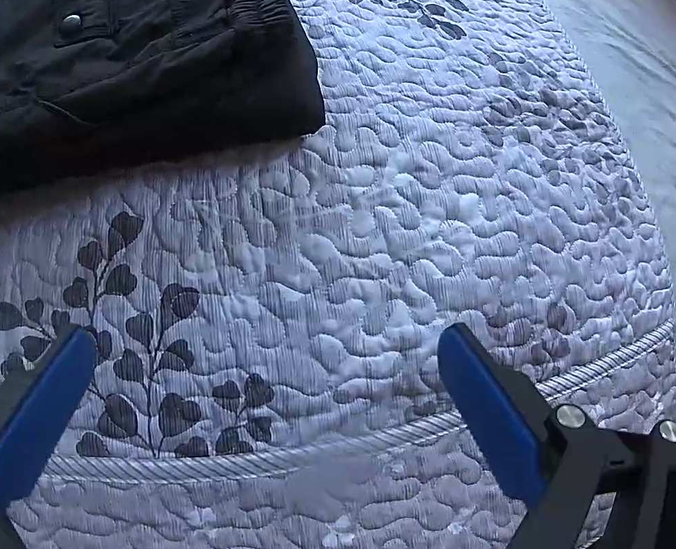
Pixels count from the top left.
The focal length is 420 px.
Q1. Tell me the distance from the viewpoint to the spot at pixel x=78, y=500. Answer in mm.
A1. about 214mm

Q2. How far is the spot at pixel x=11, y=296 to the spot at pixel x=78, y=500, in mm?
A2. about 153mm

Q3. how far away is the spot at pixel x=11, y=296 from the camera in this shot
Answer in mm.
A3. about 232mm

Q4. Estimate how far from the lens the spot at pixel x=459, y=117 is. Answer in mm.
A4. about 344mm

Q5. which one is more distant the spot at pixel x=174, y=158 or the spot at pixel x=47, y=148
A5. the spot at pixel x=174, y=158

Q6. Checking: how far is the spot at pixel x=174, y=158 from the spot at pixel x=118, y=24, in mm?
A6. about 109mm

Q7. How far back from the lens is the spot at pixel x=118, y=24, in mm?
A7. about 225mm

